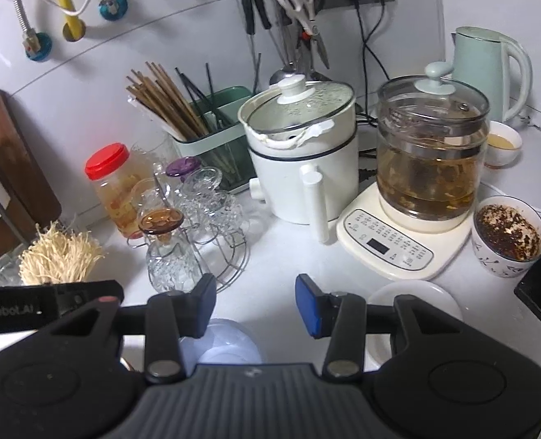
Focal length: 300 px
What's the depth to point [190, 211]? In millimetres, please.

Approximately 397 mm

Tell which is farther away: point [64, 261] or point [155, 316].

Point [64, 261]

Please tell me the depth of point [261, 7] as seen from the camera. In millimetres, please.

Approximately 449 mm

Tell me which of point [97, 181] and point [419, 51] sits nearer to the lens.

Point [97, 181]

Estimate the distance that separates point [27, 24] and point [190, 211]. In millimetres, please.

Approximately 456 mm

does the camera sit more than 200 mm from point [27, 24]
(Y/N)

Y

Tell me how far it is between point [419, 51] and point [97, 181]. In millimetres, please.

Approximately 878 mm

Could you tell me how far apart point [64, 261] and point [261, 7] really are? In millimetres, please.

Approximately 550 mm

